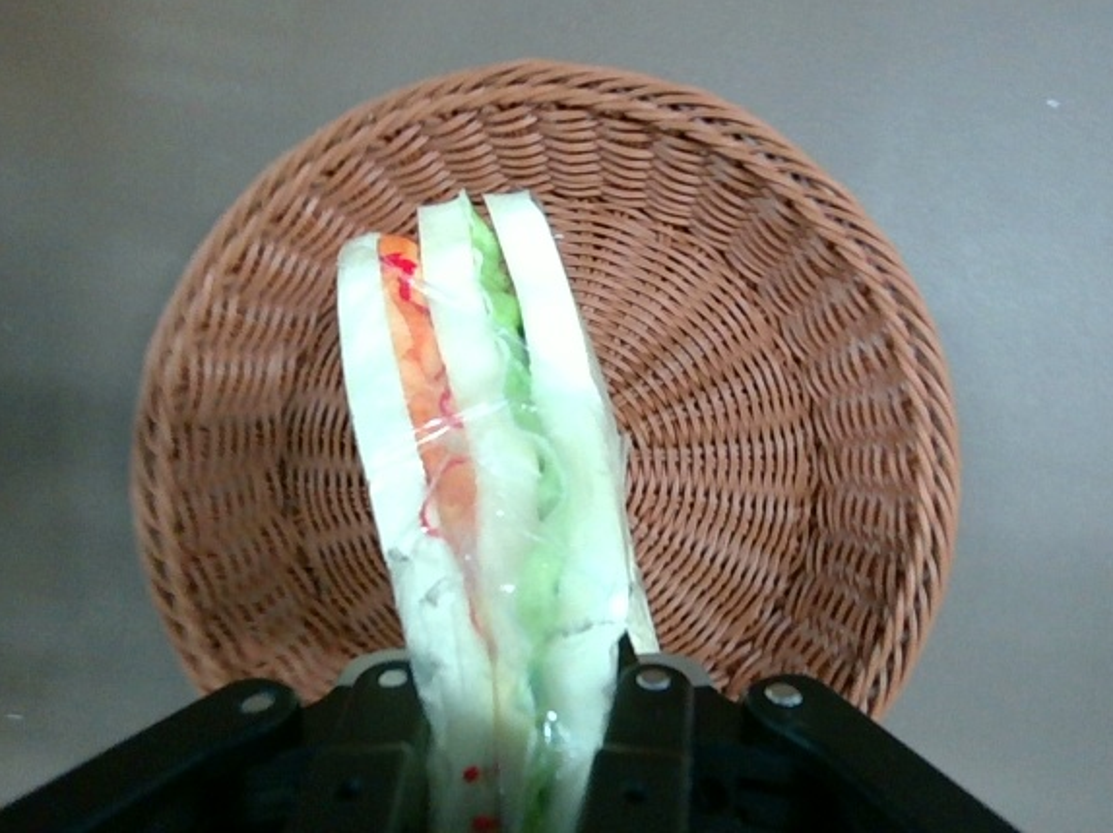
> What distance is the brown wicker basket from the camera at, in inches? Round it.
12 inches
